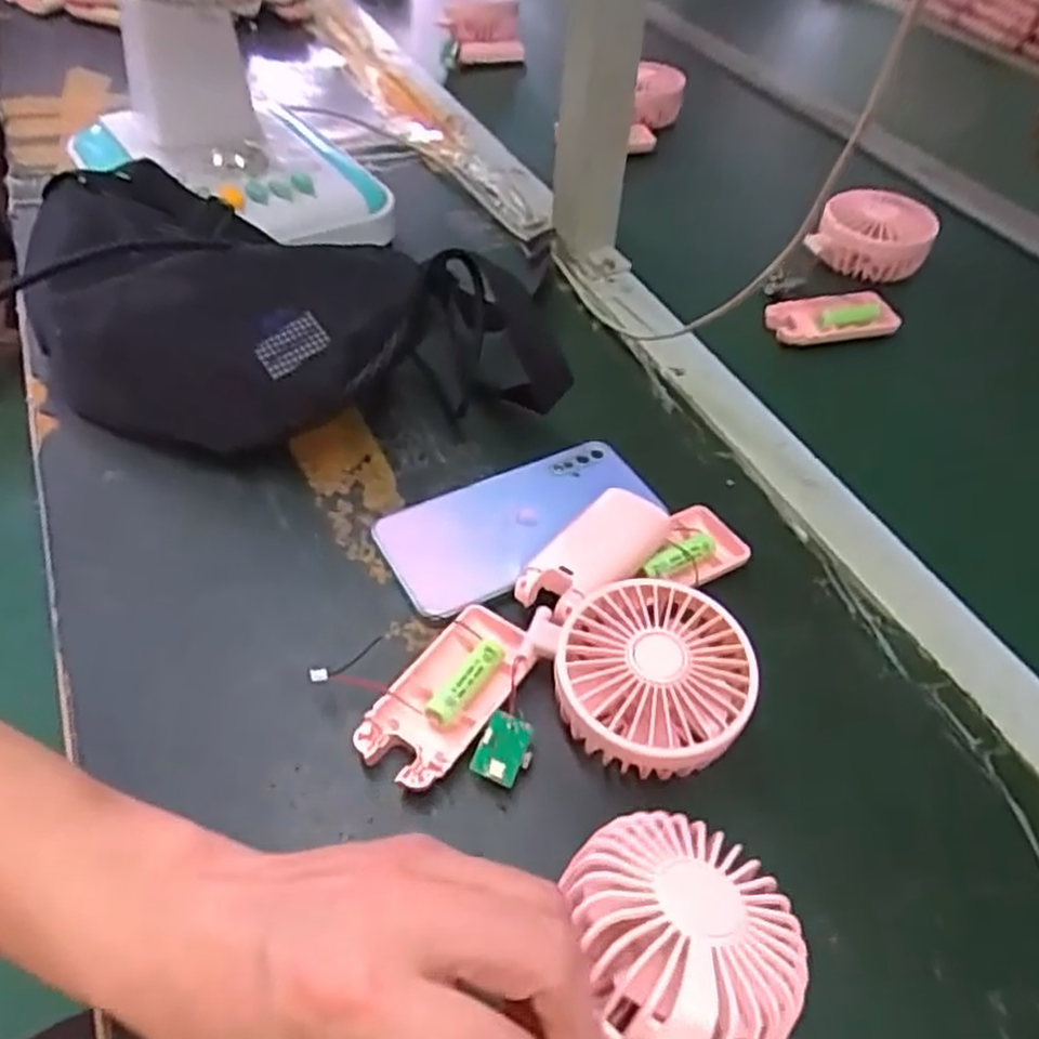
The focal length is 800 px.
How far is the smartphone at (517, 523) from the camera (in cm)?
45.2
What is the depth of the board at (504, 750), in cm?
35.6
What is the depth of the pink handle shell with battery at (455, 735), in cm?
37.4
